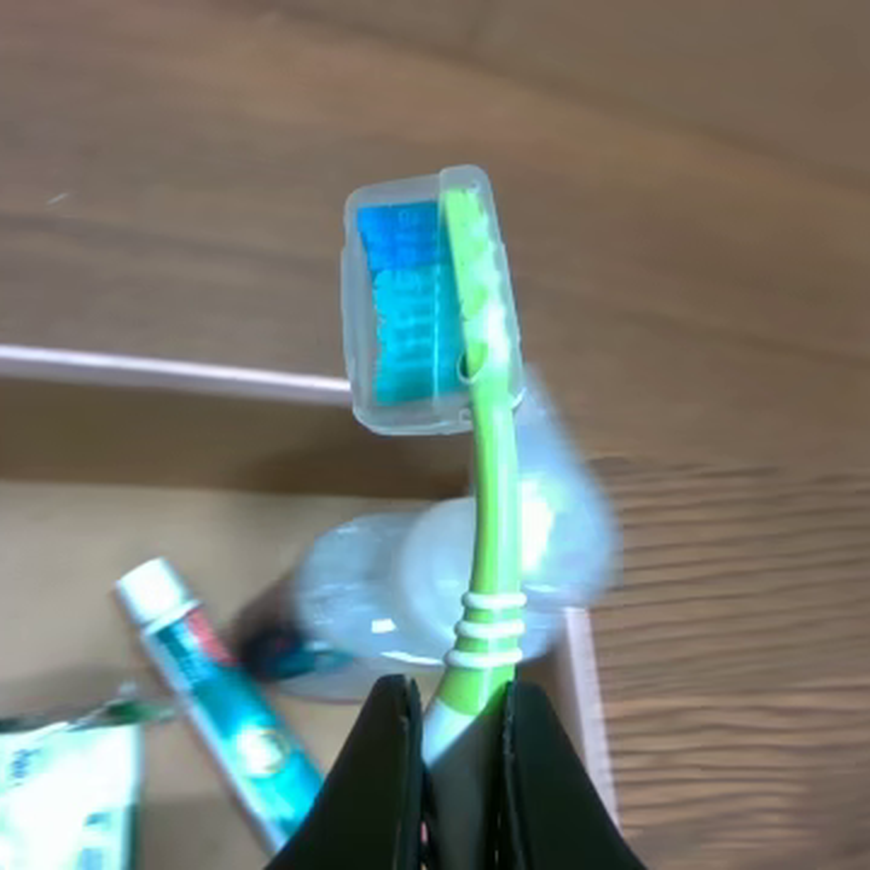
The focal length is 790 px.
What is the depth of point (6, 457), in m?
0.256
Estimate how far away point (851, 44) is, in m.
0.475
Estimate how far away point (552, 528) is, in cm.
17.0
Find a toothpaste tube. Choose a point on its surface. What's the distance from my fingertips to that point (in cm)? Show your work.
Where the fingertips would meet: at (463, 716), depth ≈ 9.5 cm
Toothpaste tube: at (271, 774), depth ≈ 26.0 cm
Forward = object depth - fingertip depth = 26.0 - 9.5 = 16.5 cm
Right of the fingertips ≈ -6.5 cm
Down from the fingertips ≈ 7.8 cm
Straight-line distance = sqrt(forward^2 + right^2 + down^2) = sqrt(16.5^2 + (-6.5)^2 + 7.8^2) = 19.4 cm
